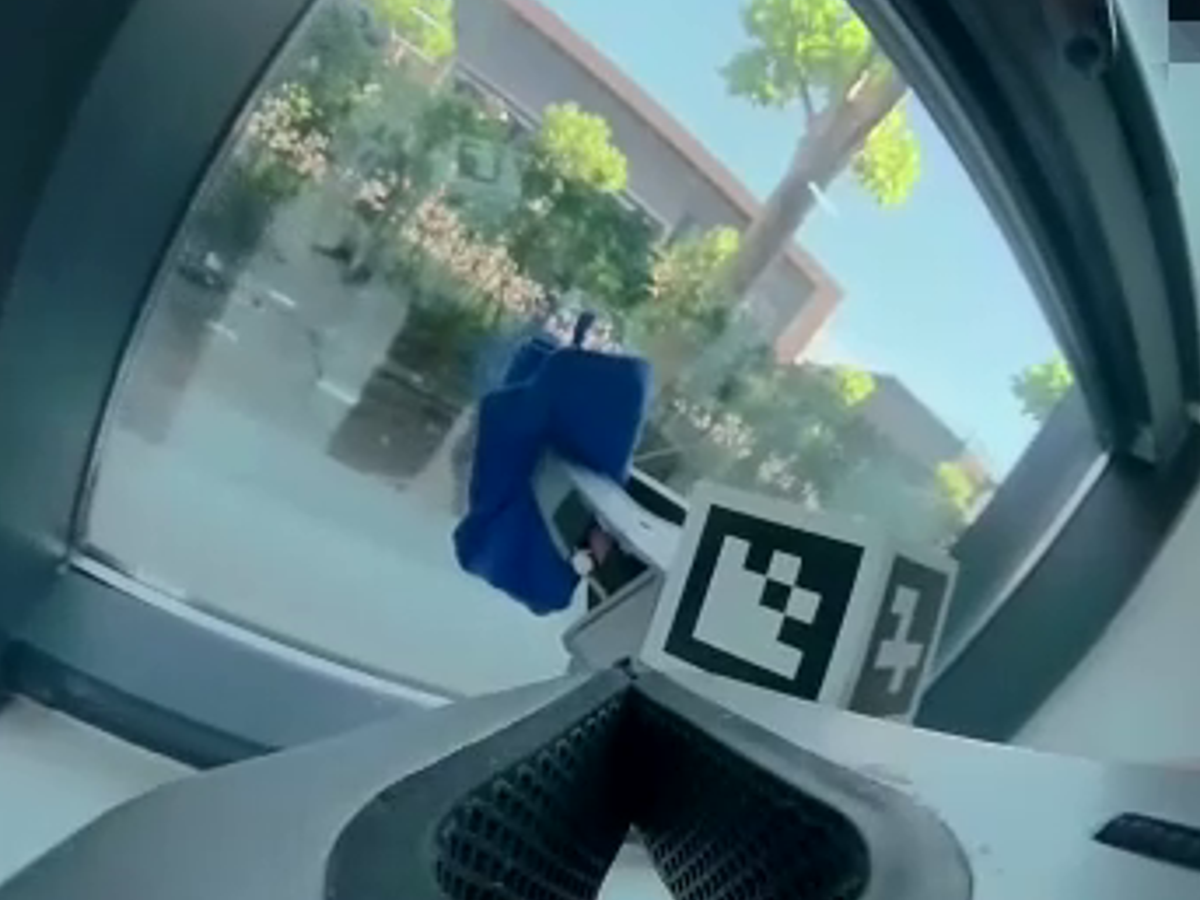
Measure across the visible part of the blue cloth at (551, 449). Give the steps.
Actual size ≈ 13.8 cm
Opposite edges: (512, 597), (581, 340)
Size in pixels = sqrt((581 - 512)^2 + (597 - 340)^2) = 266 px
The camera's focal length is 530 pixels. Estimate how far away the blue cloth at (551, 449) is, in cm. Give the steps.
Depth = focal length * actual size / size in pixels = 530 * 13.8 / 266 = 27.5 cm
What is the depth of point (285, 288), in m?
0.269
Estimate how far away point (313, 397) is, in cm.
29.5
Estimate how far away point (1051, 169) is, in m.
0.289
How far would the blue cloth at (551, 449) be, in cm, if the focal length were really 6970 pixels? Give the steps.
Depth = focal length * actual size / size in pixels = 6970 * 13.8 / 266 = 361.6 cm
